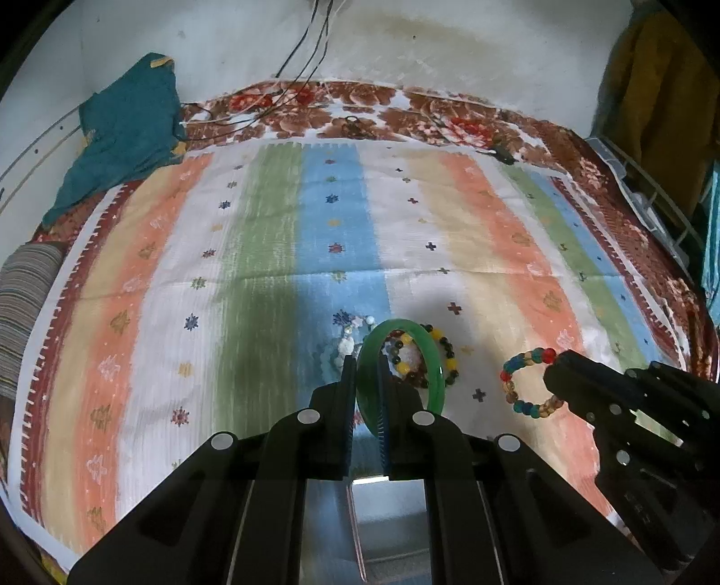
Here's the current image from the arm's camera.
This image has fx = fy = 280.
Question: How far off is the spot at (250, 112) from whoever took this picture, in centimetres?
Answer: 63.5cm.

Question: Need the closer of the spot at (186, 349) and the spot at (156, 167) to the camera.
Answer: The spot at (186, 349).

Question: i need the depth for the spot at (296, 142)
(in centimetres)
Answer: 56.6cm.

